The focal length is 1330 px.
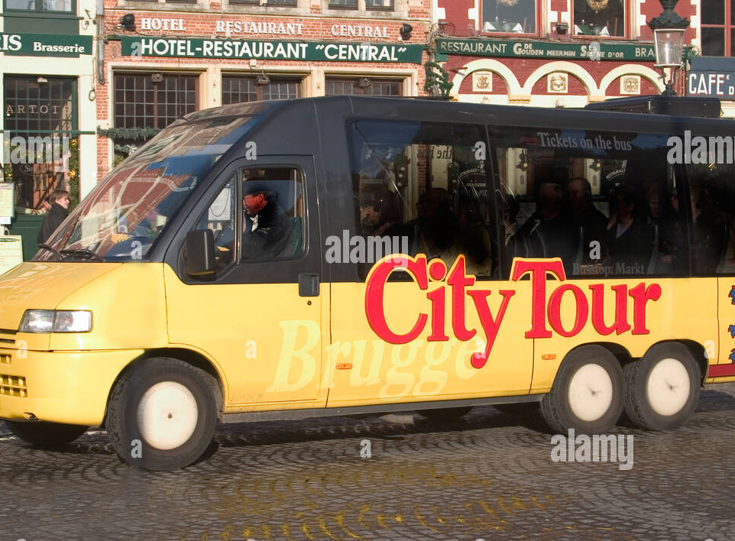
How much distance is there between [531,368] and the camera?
10344 mm

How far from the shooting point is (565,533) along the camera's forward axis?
276 inches

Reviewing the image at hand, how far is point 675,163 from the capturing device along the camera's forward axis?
444 inches

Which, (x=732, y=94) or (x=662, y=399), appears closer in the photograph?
(x=662, y=399)

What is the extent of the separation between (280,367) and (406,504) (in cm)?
181

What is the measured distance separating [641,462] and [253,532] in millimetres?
3447

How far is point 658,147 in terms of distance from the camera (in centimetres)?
1121

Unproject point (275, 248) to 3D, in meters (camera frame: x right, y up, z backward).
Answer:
(-0.64, 0.15, -9.30)

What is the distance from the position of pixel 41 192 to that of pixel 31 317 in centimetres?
2157

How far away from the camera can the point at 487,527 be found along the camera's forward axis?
7172 millimetres

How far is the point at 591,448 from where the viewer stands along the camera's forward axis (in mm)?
9876

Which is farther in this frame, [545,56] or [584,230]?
[545,56]

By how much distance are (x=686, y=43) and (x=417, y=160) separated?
25894 millimetres

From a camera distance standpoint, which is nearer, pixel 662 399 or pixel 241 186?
pixel 241 186

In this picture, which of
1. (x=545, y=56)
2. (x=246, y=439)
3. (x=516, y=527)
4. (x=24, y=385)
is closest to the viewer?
(x=516, y=527)

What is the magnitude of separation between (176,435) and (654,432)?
13.8 ft

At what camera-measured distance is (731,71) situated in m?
34.3

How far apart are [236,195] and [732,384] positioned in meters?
5.12

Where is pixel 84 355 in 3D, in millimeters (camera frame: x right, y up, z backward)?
(-1816, -547, -8524)

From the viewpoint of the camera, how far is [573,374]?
1059 centimetres

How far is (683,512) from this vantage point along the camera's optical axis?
24.9 ft

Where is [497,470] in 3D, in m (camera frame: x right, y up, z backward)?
(0.88, -1.35, -8.99)

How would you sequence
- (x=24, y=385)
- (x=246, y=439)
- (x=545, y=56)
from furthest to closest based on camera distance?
(x=545, y=56) → (x=246, y=439) → (x=24, y=385)
